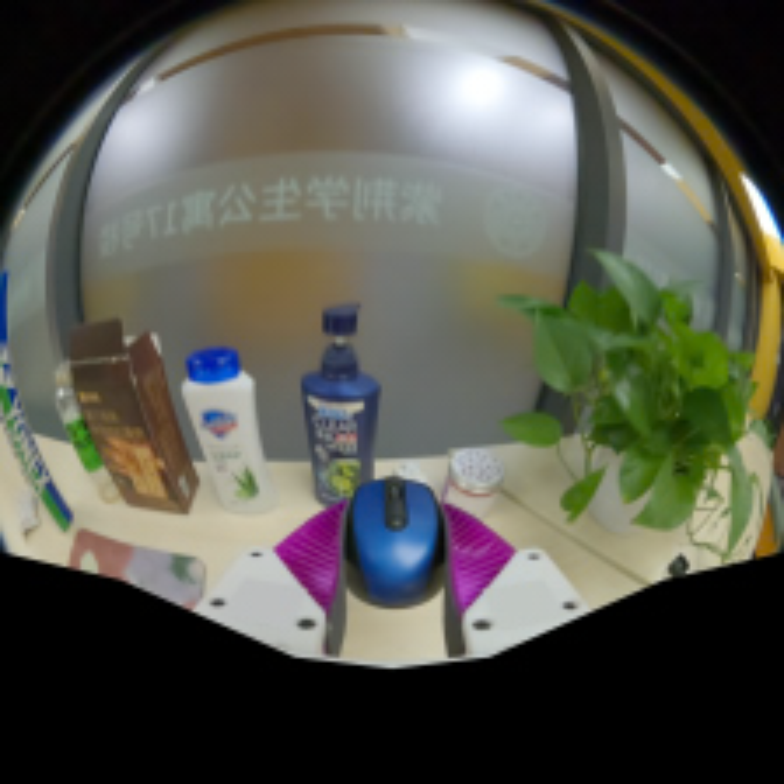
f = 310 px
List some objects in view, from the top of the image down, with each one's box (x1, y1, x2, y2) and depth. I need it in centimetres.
1. dark blue pump bottle: [301, 304, 382, 504], 28.2 cm
2. white bottle: [182, 346, 276, 514], 25.4 cm
3. small round container: [441, 448, 504, 518], 33.2 cm

